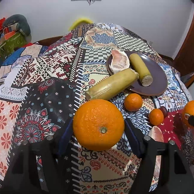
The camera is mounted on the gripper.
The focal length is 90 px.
Q: Okay, the spot at pixel 82,62 versus the patchwork tablecloth seen at 42,95: which one's closer to the camera?
A. the patchwork tablecloth seen at 42,95
B. the spot at pixel 82,62
A: A.
Q: I'd like the distance from the camera to the spot at pixel 142,106.
A. 71.2 cm
B. 44.9 cm
C. 28.3 cm
D. 17.9 cm
A: D.
Q: For my depth test, please say which of the brown plate seen at 157,83 and the spot at pixel 69,42 is the farther object.
A. the spot at pixel 69,42
B. the brown plate seen at 157,83
A: A.
Q: In this image, which is closer: the pomelo wedge seen at 119,62 or the spot at pixel 79,153?
A. the spot at pixel 79,153
B. the pomelo wedge seen at 119,62
A: A.
Q: the depth at the spot at pixel 159,29?
A. 343.4 cm
B. 103.4 cm
C. 188.4 cm
A: B.
